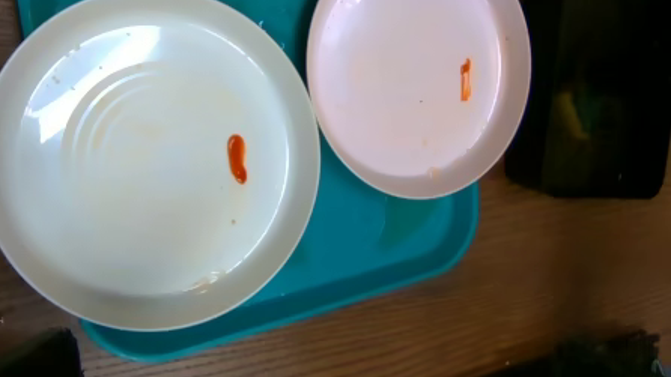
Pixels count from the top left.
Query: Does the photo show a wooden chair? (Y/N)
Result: N.
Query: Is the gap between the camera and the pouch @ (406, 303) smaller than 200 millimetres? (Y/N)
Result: I don't see the pouch anywhere in the frame.
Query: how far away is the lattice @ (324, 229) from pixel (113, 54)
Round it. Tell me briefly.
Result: I don't see the lattice anywhere in the frame.
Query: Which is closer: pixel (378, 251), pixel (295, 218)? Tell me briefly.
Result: That's pixel (295, 218).
